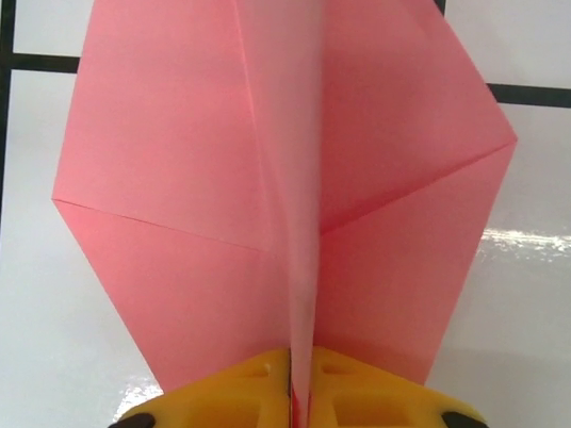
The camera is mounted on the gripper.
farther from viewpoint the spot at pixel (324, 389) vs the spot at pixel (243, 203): spot at pixel (243, 203)
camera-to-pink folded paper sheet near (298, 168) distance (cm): 9.3
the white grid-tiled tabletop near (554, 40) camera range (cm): 8.6
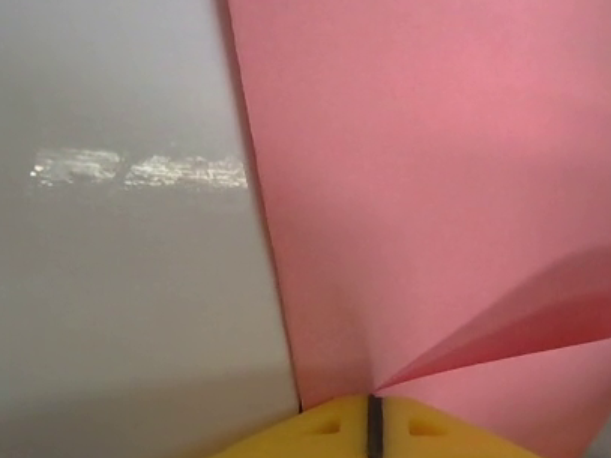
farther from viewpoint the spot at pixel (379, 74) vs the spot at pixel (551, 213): spot at pixel (551, 213)
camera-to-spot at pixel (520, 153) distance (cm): 10.8
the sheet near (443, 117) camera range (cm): 9.6
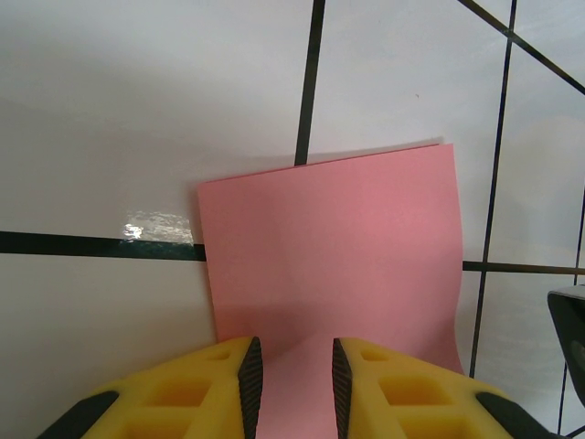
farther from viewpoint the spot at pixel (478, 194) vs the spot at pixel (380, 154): spot at pixel (478, 194)
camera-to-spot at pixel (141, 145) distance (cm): 7.7
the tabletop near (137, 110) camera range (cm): 7.6
